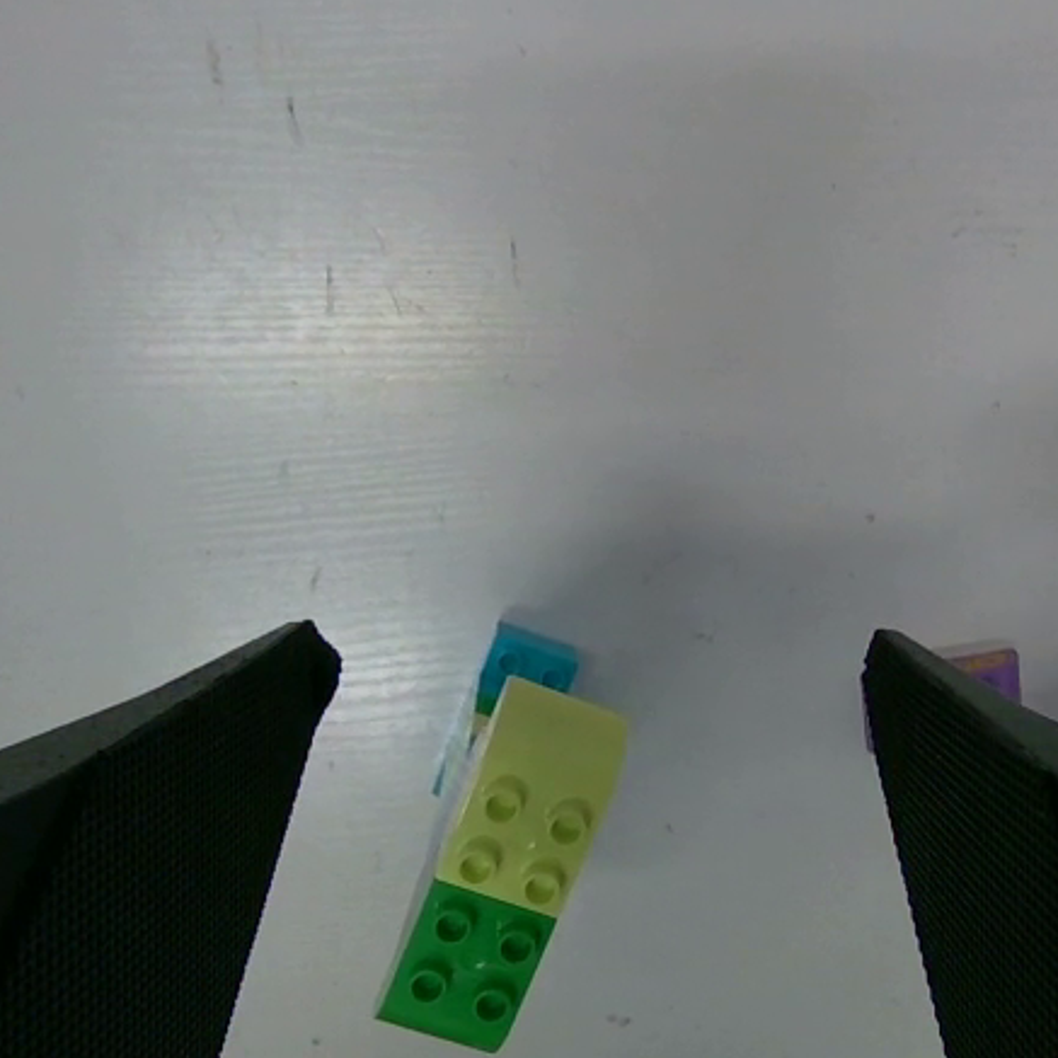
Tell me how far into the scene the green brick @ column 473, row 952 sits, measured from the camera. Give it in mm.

about 223 mm

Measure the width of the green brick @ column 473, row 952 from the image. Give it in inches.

about 1.2 in

